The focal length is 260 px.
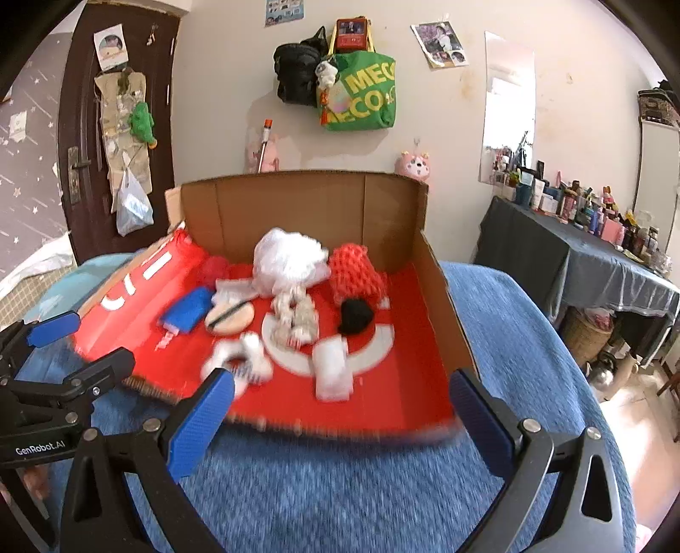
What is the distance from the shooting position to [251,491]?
0.127 m

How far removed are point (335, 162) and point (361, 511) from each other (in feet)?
4.217

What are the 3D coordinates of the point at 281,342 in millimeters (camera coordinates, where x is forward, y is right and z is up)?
(233, -54, -43)

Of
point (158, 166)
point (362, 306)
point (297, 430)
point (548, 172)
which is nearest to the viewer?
point (297, 430)

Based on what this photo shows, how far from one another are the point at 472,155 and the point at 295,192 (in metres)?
1.122

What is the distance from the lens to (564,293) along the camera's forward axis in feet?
1.962

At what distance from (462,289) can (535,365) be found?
15.7 cm

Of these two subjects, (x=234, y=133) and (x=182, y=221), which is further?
(x=234, y=133)

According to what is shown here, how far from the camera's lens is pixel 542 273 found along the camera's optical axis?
0.669m

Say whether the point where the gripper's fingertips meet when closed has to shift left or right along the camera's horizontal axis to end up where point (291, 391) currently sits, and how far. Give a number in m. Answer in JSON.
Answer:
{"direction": "left", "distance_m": 0.041}

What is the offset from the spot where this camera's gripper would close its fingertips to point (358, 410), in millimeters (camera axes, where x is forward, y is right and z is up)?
(55, 12, -51)

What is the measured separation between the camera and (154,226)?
3.950 feet

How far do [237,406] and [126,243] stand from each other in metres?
1.382

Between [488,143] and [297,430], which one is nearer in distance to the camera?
[297,430]

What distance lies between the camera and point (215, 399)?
0.287 ft

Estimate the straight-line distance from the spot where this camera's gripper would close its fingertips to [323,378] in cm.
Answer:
7.1

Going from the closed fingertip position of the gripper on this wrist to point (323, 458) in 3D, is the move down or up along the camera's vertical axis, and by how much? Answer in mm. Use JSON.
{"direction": "down", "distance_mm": 75}

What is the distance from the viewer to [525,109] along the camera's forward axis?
80.1cm

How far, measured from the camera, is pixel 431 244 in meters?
1.297

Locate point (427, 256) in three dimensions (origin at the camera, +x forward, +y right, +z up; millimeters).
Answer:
(261, 91, 41)

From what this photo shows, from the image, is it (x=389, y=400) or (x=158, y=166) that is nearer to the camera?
(x=389, y=400)

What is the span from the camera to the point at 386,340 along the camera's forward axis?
0.252 meters

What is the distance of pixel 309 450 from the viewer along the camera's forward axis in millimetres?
157

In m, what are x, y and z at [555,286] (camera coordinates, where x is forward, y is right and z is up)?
(0.599, 0.660, 0.029)

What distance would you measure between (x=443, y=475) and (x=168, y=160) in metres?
1.790

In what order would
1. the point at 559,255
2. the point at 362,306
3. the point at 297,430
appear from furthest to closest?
1. the point at 559,255
2. the point at 362,306
3. the point at 297,430

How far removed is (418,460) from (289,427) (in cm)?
9.4
